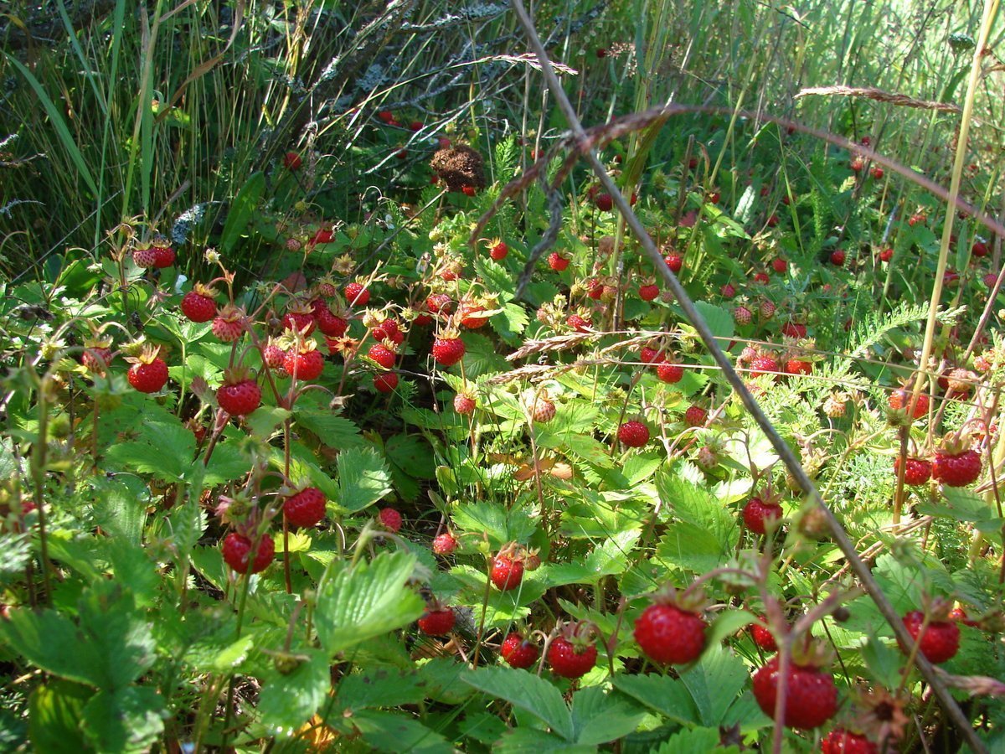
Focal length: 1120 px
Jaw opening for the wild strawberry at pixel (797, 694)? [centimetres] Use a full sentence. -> A grasp on the wild strawberry at pixel (797, 694) requires a jaw opening of about 1.4 centimetres.
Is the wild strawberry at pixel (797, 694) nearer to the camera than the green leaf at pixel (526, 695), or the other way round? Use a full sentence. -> Depth-wise, of the green leaf at pixel (526, 695) and the wild strawberry at pixel (797, 694), the nearer is the wild strawberry.
